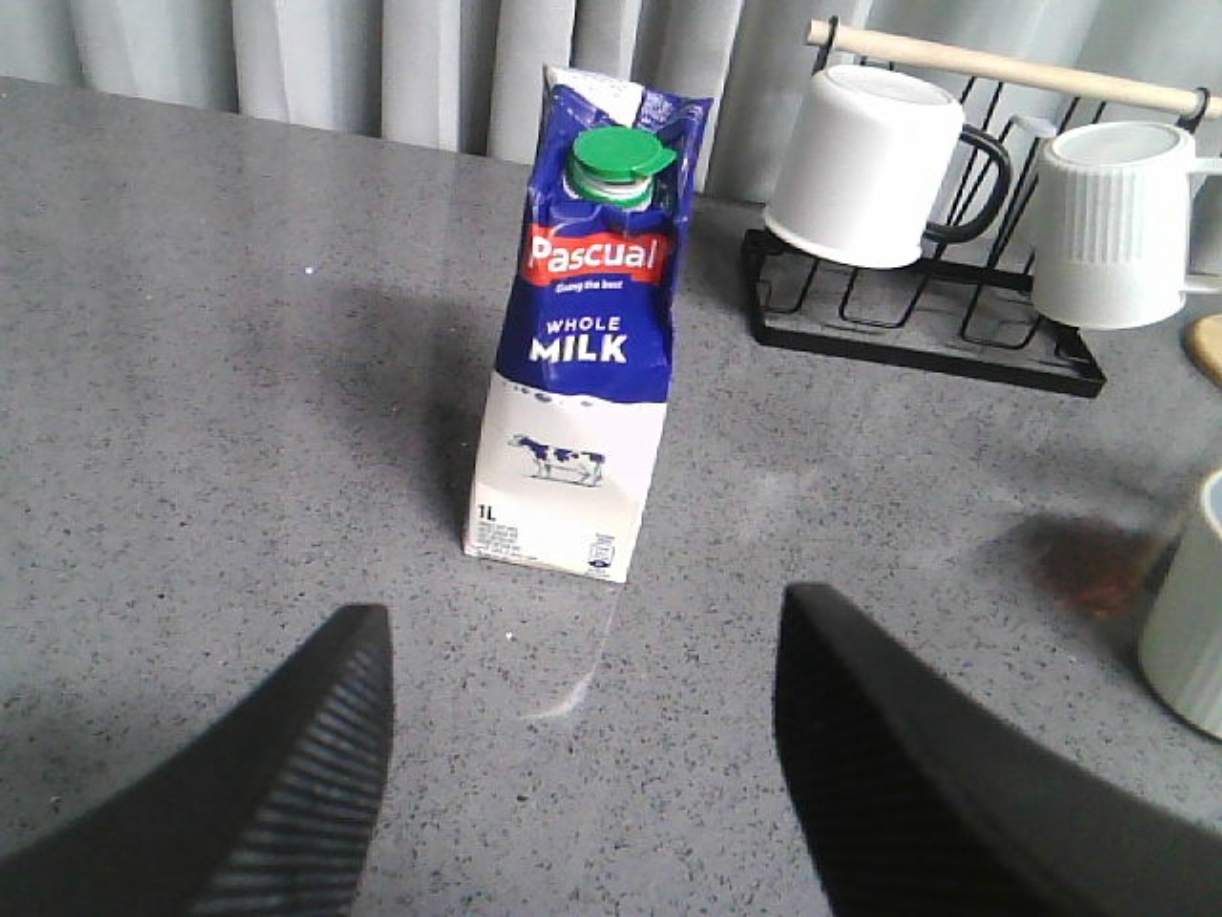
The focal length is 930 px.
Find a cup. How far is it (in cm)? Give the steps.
Position in the image: (875, 132)
Edges: (863, 266), (928, 82)
Size in the image = √((928 - 863)² + (266 - 82)²) = 195 px
Physical size ≈ 10.5 cm
Depth = focal length × physical size / size in the image = 930 × 10.5 / 195 = 50.1 cm
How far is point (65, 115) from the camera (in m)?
0.666
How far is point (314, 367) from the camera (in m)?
0.503
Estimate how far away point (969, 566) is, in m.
0.475
